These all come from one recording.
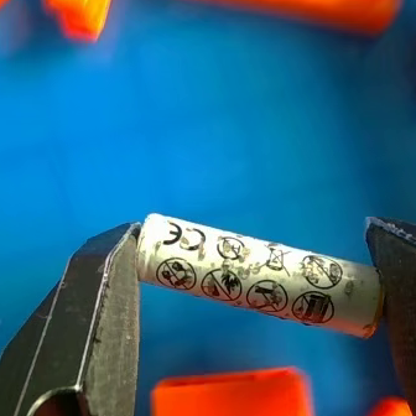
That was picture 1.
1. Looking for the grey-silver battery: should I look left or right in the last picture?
Right
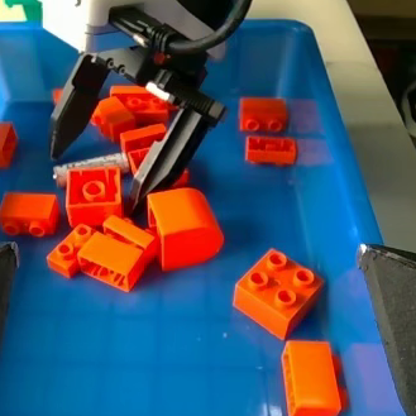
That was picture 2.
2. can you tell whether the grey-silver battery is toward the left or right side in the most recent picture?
Left
